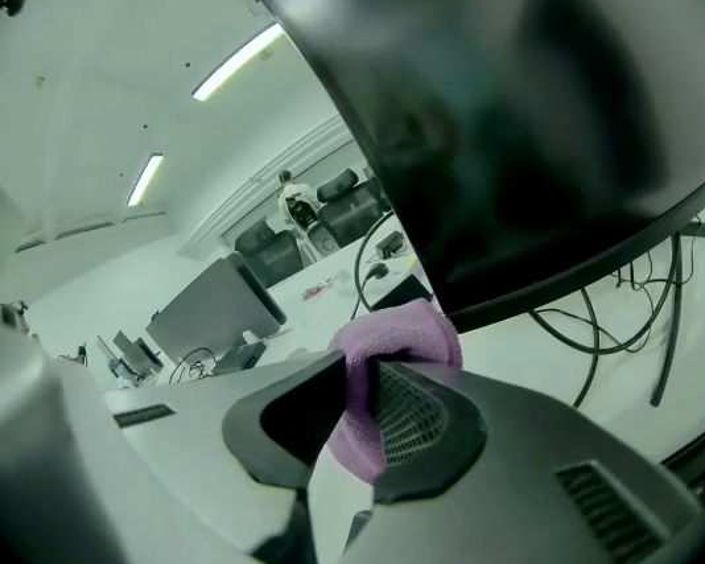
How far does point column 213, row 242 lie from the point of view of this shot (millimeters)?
approx. 4117 mm
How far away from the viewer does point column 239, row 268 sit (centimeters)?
approx. 46.1 cm
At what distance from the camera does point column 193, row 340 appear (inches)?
approx. 26.3 in
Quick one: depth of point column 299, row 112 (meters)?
approx. 2.480 m
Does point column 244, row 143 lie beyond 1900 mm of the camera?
yes
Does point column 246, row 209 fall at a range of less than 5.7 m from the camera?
yes
